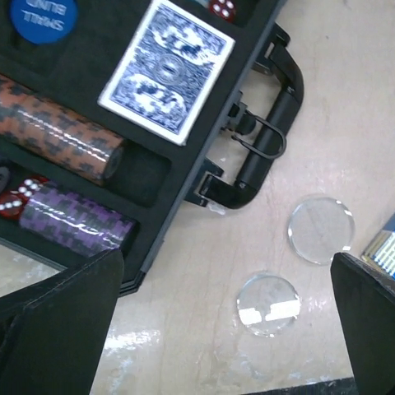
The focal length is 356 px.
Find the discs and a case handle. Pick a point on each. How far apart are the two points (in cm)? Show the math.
Discs: pixel (267, 304), depth ≈ 33.3 cm
Case handle: pixel (269, 131), depth ≈ 30.8 cm
Gap in the image plane ≈ 15.7 cm
Depth gap = 33.3 - 30.8 = 2.5 cm
Total distance = √(gap in the image plane² + depth gap²) = √(15.7² + 2.5²) = 15.9 cm
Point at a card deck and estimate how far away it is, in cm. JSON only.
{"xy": [167, 66], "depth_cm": 25.9}
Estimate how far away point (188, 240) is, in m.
0.322
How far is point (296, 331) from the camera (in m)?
0.339
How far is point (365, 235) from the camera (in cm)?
34.8
